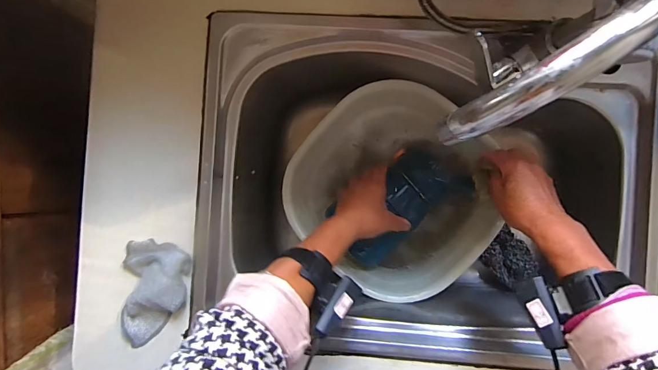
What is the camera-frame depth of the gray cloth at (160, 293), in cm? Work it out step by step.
Edges: (148, 239), (142, 346)
Physical span across the line of sight ≈ 13.9 cm
Span in the image = √((148 - 142)² + (346 - 239)²) = 107 px
Focal length ≈ 370 px
Depth = focal length · physical span / span in the image = 370 · 13.9 / 107 = 48.1 cm
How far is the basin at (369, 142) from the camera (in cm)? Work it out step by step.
Edges: (320, 121), (476, 259)
Physical span across the line of sight ≈ 32.7 cm
Span in the image = √((476 - 320)² + (259 - 121)²) = 208 px
Depth = focal length · physical span / span in the image = 370 · 32.7 / 208 = 58.2 cm
